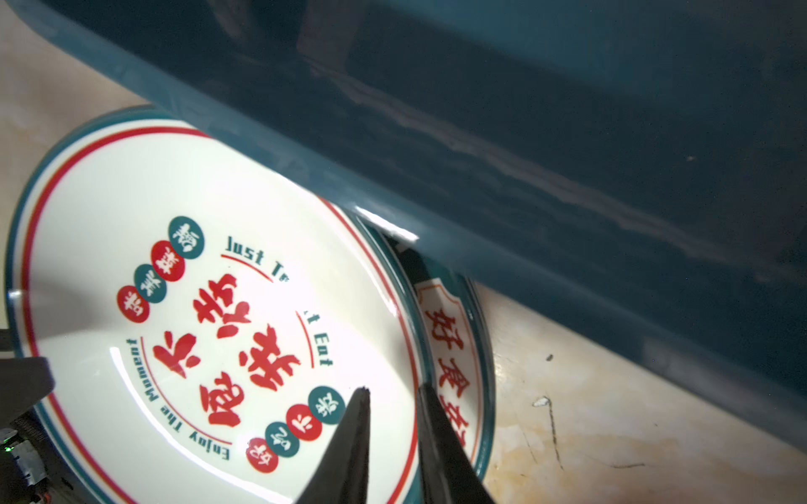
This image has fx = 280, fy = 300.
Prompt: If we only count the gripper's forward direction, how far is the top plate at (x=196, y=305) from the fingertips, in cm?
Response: 4.4

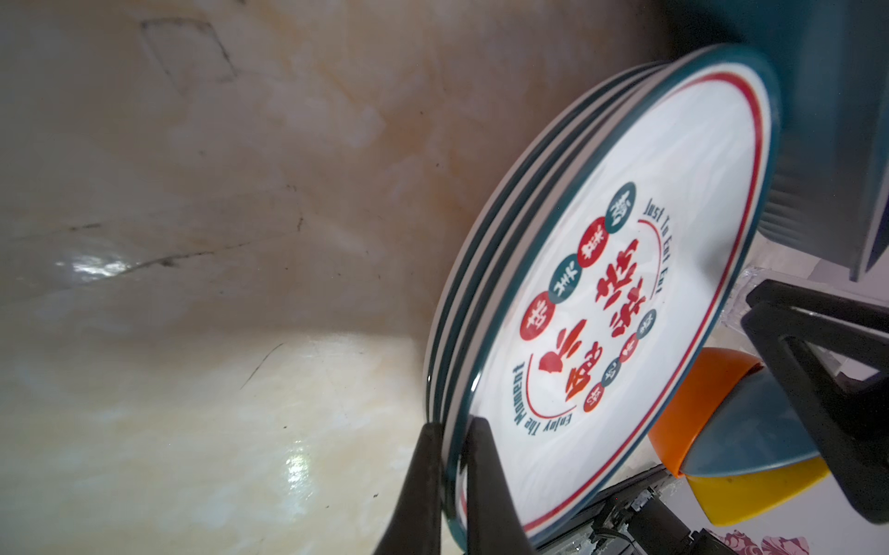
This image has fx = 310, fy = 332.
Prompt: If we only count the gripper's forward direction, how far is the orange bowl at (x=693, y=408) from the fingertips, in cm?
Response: 9.8

